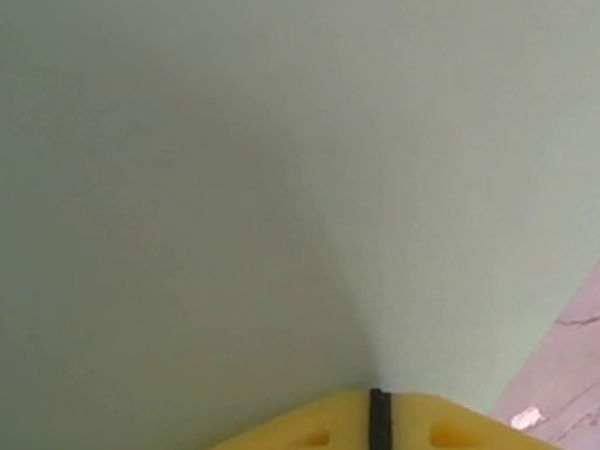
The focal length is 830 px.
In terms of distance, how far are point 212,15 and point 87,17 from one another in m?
0.010

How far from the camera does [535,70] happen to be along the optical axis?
0.296ft

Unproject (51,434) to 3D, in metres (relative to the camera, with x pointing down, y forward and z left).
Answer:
(0.018, 0.078, 0.022)

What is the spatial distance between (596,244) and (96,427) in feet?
0.213

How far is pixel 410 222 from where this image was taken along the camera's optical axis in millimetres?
89

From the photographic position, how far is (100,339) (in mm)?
77

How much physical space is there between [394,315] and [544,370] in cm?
2.9

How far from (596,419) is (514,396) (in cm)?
2.0

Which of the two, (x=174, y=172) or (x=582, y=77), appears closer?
(x=174, y=172)

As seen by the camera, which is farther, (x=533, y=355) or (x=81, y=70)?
(x=533, y=355)

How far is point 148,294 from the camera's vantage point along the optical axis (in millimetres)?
77

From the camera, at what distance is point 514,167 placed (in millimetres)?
94

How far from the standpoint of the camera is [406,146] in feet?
0.280

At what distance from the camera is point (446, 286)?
9.6 centimetres

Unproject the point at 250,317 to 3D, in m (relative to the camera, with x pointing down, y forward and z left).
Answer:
(0.009, 0.083, 0.005)

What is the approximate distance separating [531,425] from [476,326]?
0.022 metres

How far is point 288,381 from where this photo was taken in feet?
0.292

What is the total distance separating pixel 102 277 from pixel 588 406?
76 millimetres

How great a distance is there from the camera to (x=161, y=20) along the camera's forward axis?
6.8 centimetres

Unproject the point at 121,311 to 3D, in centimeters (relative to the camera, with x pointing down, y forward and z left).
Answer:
(0.7, 7.6, 1.6)
